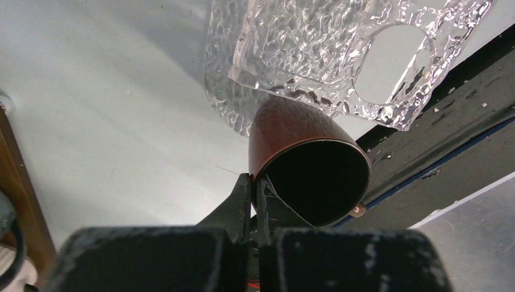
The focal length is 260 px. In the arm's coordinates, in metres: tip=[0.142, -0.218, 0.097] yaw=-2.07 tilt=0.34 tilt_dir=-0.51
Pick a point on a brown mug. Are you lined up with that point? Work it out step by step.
Brown mug: pixel (291, 131)
Where the gripper would land: (256, 116)
Offset right in the picture: about 0.018 m
Offset up in the picture: about 0.030 m (as if seen from straight overhead; perspective puts the point's pixel below the landing spot)
Picture right, in the arm's axes = (cos(yaw), sin(yaw)) = (cos(-2.07), sin(-2.07)) = (-0.479, -0.878)
Picture up, in the arm's axes = (-sin(yaw), cos(yaw)) = (0.878, -0.479)
Move = offset right * picture right + offset up * picture up = 0.018 * (-0.479, -0.878) + 0.030 * (0.878, -0.479) = (0.018, -0.030) m
Goal = tip + move = (0.142, -0.218) + (0.018, -0.030) = (0.160, -0.248) m
Distance to move = sqrt(0.018^2 + (-0.030)^2) = 0.035 m
Lined up (within 0.02 m)? 0.035 >= 0.02, so no
